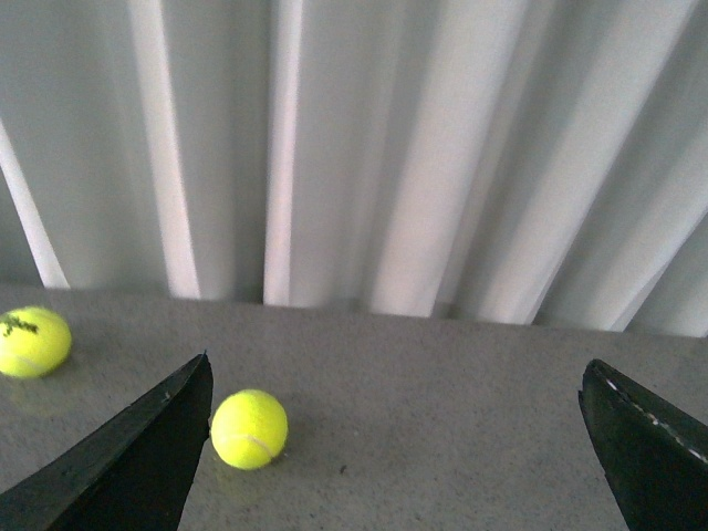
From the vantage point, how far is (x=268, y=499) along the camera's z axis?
0.382 metres

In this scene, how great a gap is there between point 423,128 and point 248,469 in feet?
1.242

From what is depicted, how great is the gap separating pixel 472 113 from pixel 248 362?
362 millimetres

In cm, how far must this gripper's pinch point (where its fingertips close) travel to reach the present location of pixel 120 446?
5.5

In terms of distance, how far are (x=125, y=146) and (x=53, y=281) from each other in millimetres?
206

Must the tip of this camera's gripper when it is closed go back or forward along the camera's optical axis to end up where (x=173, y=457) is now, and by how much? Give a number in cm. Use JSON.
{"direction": "back", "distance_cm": 1.9}

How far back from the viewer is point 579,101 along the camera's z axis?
453 millimetres

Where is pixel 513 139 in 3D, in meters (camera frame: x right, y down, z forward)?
(0.180, -0.148, 0.497)

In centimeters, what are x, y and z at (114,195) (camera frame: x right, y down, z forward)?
(-28.3, -8.9, 51.7)

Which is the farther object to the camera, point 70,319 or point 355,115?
point 70,319

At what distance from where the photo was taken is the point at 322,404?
1.550ft

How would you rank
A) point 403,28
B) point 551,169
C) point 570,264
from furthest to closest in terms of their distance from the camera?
point 570,264 → point 551,169 → point 403,28

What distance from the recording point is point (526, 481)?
1.430 feet

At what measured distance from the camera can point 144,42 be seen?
15.60 inches

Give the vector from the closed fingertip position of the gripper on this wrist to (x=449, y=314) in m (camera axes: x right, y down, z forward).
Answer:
(0.138, 0.045, 0.577)

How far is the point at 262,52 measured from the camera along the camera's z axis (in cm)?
42.9

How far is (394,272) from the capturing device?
22.90 inches

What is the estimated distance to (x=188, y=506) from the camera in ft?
1.206

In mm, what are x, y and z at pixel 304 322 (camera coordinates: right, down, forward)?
(-64, 67, 570)

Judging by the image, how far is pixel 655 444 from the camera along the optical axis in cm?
7.7

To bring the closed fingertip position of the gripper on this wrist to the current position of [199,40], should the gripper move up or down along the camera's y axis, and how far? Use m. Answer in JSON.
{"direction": "up", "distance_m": 0.228}

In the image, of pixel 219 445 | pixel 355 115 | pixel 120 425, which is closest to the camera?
pixel 120 425

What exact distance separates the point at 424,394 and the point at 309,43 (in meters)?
0.383

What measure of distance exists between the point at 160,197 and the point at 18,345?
0.201 metres

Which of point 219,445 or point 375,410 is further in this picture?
point 375,410

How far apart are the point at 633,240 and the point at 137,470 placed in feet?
2.116
